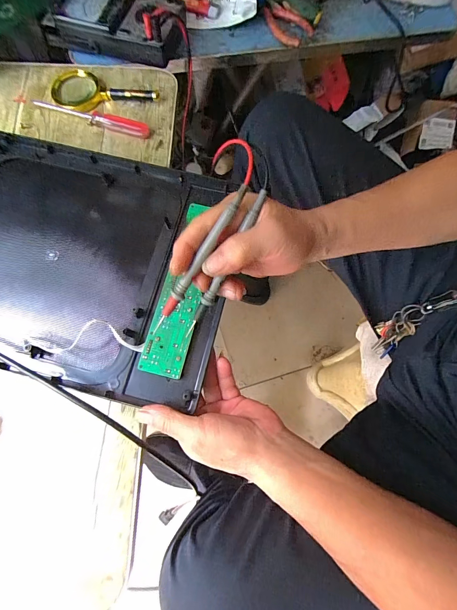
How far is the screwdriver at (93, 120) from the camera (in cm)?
41.2
